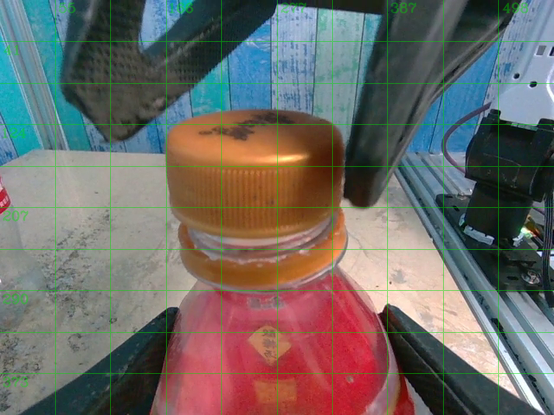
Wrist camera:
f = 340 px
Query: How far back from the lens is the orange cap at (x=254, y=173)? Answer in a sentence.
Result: The distance between the lens and the orange cap at (x=254, y=173) is 5.3 centimetres.
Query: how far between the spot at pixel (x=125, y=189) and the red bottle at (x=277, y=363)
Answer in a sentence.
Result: As the crow flies, the spot at pixel (x=125, y=189) to the red bottle at (x=277, y=363) is 52.7 centimetres.
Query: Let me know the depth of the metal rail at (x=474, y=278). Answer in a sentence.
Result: The camera is separated from the metal rail at (x=474, y=278) by 36.2 centimetres.
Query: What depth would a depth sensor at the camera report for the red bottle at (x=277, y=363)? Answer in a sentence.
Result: Looking through the camera, the red bottle at (x=277, y=363) is about 6.6 centimetres away.
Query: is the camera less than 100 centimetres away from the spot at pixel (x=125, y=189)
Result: Yes.
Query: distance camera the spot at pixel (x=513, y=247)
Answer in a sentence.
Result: The spot at pixel (x=513, y=247) has a depth from the camera of 38.6 centimetres.
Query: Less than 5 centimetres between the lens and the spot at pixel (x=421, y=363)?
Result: No.
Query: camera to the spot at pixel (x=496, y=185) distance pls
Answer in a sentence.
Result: The picture puts the spot at pixel (x=496, y=185) at a depth of 36.2 centimetres.
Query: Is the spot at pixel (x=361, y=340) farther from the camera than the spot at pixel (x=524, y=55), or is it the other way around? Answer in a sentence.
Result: Comparing how far the spot at pixel (x=361, y=340) and the spot at pixel (x=524, y=55) are from the camera, the farther is the spot at pixel (x=524, y=55).
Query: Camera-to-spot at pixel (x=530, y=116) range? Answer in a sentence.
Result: The spot at pixel (x=530, y=116) has a depth from the camera of 32.9 centimetres.
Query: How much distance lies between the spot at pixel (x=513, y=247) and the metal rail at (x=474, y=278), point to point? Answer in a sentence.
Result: Between the spot at pixel (x=513, y=247) and the metal rail at (x=474, y=278), the distance is 7.1 centimetres.
